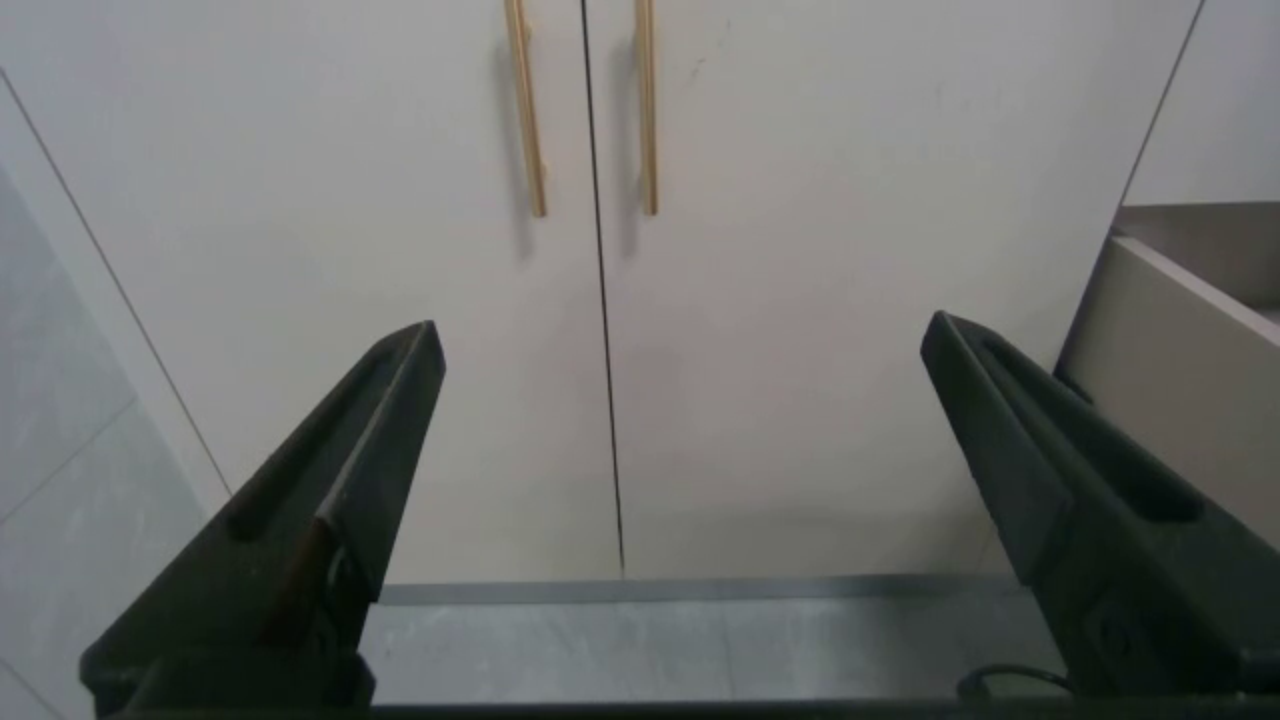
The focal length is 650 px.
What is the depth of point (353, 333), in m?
0.53
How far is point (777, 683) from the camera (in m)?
0.73
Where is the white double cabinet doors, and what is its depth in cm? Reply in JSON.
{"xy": [803, 301], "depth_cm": 50.9}
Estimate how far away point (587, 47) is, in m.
0.40
